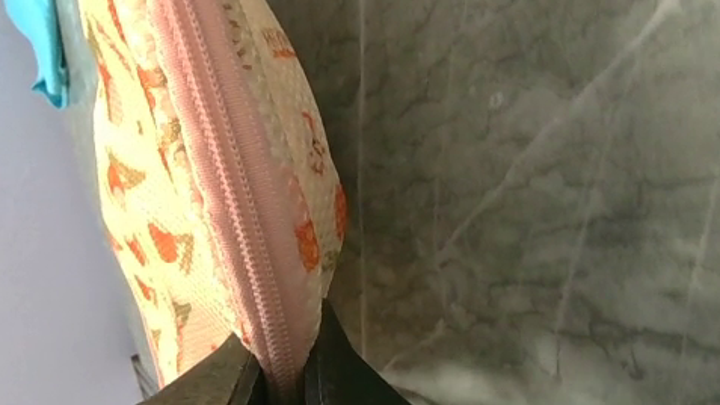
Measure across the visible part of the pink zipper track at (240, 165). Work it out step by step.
Actual size ~ 1.3 cm
Opposite edges: (197, 179), (272, 156)
Apparent size = sqrt((272 - 197)**2 + (179 - 156)**2) = 78 px
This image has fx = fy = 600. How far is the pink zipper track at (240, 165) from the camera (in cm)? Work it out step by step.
Depth = focal length * actual size / apparent size = 600 * 1.3 / 78 = 10.0 cm
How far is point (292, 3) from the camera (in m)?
0.184
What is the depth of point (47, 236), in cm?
77.4
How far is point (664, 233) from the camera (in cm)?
10.1
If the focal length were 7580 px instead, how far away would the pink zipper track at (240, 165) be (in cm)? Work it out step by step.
Depth = focal length * actual size / apparent size = 7580 * 1.3 / 78 = 126.3 cm
